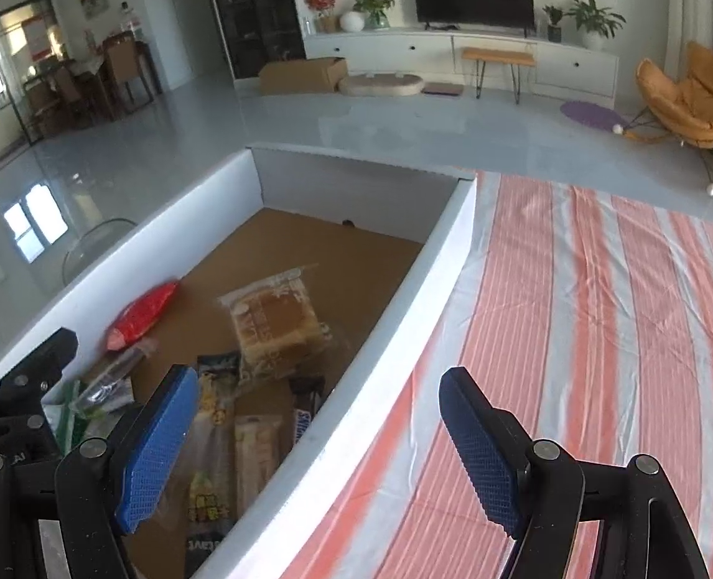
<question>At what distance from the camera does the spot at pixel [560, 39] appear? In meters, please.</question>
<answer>Depth: 1.958 m.</answer>
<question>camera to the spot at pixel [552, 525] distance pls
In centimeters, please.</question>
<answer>5.9 cm or so.</answer>
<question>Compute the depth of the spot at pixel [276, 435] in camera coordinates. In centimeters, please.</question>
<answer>Looks like 28.0 cm.</answer>
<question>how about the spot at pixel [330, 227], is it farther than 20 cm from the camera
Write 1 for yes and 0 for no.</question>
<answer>1</answer>
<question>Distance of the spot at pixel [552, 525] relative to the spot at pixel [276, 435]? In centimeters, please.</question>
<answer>About 25.2 cm, straight-line.</answer>
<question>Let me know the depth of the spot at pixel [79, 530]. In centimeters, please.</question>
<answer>Maybe 4.8 cm.</answer>
